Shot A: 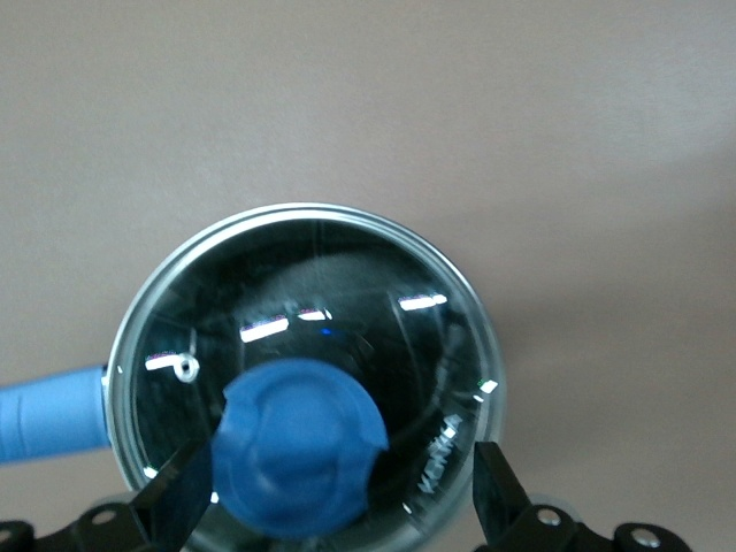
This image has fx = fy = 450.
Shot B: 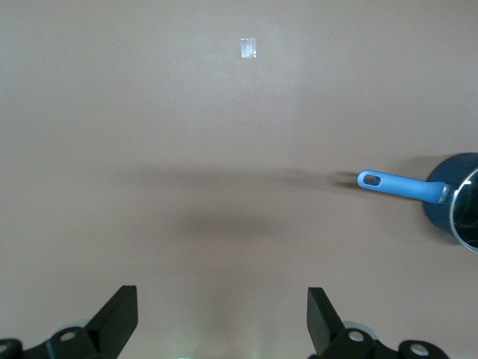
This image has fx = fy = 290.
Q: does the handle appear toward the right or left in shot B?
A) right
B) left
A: A) right
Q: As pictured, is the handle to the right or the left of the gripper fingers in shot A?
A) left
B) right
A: A) left
